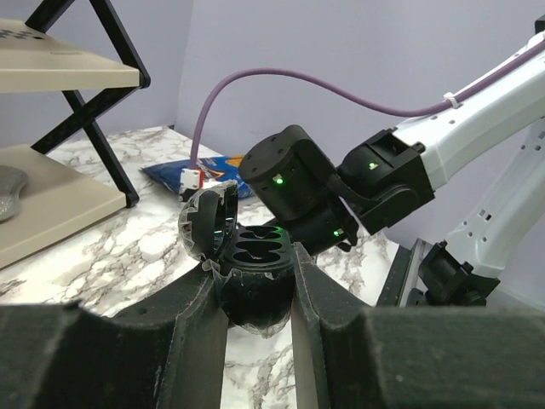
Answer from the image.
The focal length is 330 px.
Compute the depth of point (236, 167) in camera coordinates. -> Around 723 mm.
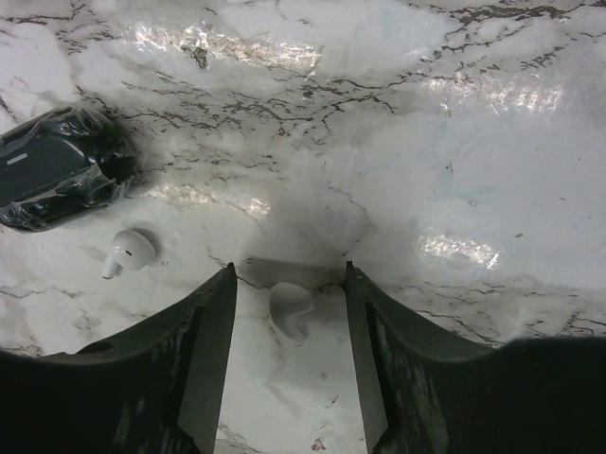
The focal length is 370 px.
Compute the depth of point (308, 288) in camera coordinates. -> Around 158 mm.
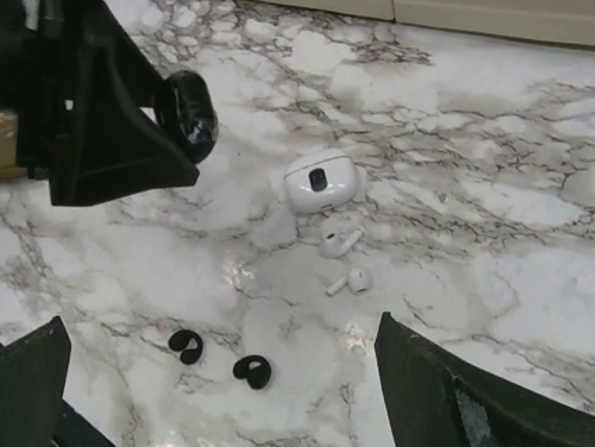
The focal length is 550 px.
Compute the depth of point (509, 274) in camera coordinates. -> Around 363 mm.
